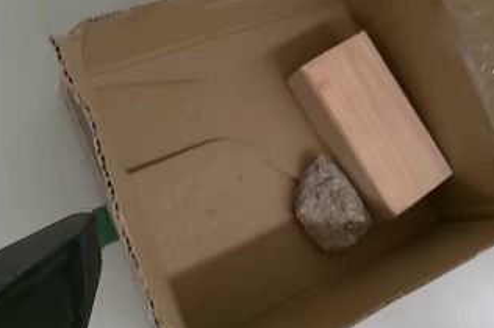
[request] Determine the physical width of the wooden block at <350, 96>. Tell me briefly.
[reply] 6.7cm or so.
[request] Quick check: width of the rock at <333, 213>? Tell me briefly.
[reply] I'd put it at 4.3cm.
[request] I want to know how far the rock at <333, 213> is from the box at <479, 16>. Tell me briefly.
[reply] It comes to 16.2cm.
